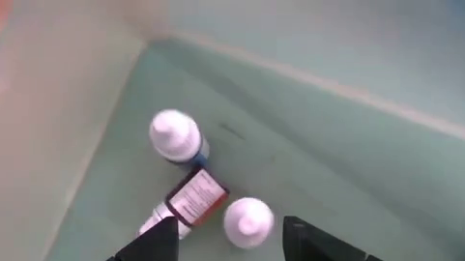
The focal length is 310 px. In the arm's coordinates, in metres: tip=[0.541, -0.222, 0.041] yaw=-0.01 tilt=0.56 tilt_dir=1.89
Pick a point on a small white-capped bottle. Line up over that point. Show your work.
Small white-capped bottle: pixel (249, 217)
Going straight down, the gripper lands at: (232, 228)
Gap right in the picture ≈ 0.006 m
Gap up in the picture ≈ 0.004 m
Picture right, in the arm's axes = (cos(yaw), sin(yaw)) = (cos(-0.01), sin(-0.01)) = (1.000, -0.010)
Picture up, in the arm's axes = (-sin(yaw), cos(yaw)) = (0.010, 1.000)
Move = gap right × picture right + gap up × picture up = 0.006 × (1.000, -0.010) + 0.004 × (0.010, 1.000) = (0.006, 0.004) m
New position = tip + move = (0.541, -0.222) + (0.006, 0.004) = (0.547, -0.218) m
Length of the move = √(0.006² + 0.004²) = 0.007 m
Lined up before moving (within 0.02 m)? 0.007 < 0.02, so yes
